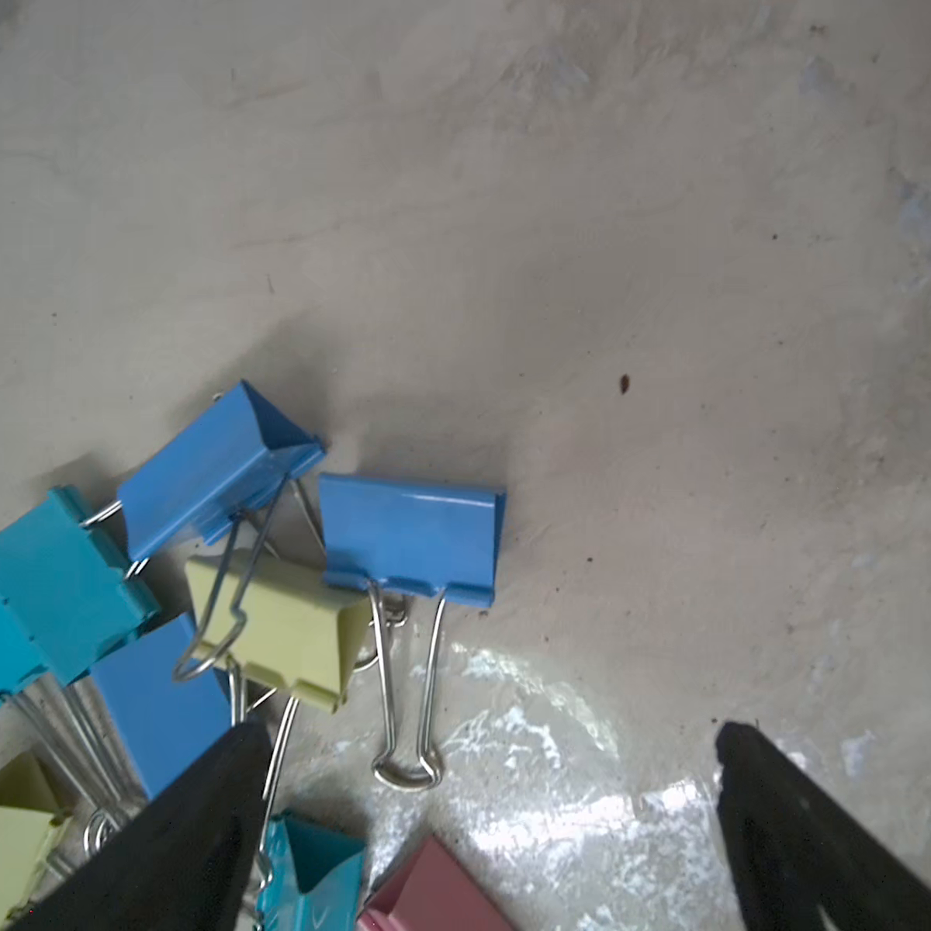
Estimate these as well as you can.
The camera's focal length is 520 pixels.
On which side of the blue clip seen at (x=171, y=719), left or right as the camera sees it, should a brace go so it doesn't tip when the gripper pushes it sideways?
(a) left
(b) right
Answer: (a) left
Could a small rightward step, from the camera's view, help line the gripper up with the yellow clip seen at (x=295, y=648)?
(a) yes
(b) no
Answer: (b) no
